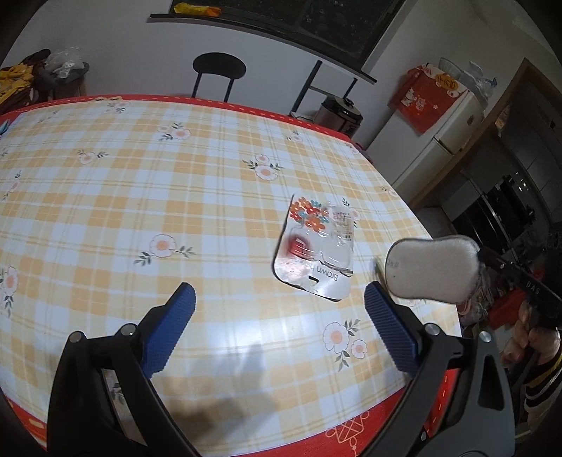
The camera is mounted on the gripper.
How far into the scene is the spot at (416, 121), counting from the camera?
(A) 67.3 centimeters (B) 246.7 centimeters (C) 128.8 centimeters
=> C
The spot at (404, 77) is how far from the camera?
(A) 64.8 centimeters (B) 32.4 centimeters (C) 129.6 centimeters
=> C
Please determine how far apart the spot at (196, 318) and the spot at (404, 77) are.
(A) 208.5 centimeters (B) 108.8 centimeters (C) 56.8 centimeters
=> A
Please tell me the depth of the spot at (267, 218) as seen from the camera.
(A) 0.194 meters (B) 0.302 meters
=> B
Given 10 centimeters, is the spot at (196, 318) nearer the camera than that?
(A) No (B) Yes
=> A
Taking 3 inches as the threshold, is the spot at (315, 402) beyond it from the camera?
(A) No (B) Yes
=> B
